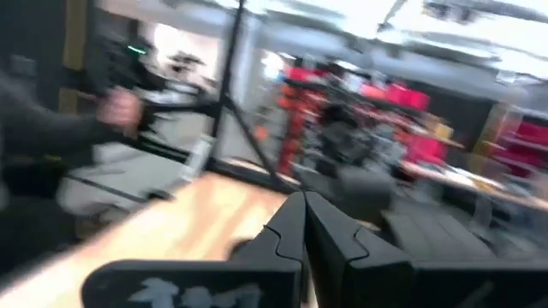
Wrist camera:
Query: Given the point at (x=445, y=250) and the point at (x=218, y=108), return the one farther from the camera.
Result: the point at (x=218, y=108)
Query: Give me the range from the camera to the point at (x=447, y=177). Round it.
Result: about 207 centimeters
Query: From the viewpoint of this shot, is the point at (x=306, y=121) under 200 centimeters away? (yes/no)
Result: no
